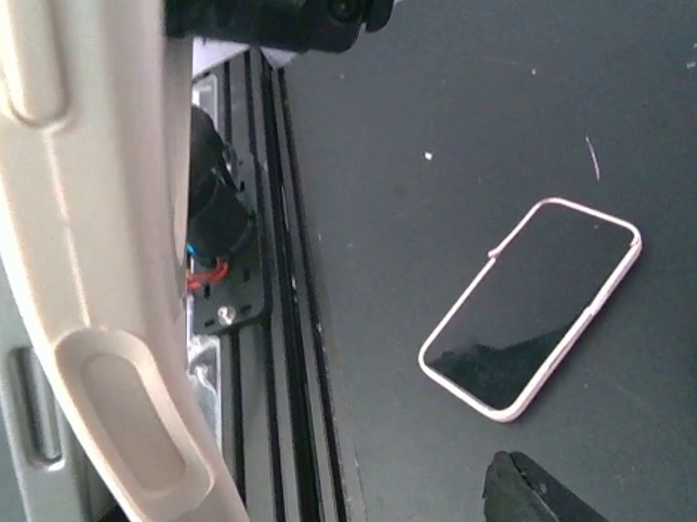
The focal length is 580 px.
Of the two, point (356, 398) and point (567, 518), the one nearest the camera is point (567, 518).
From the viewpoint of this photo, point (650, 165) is 40 centimeters away.
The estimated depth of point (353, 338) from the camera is 42 centimeters.
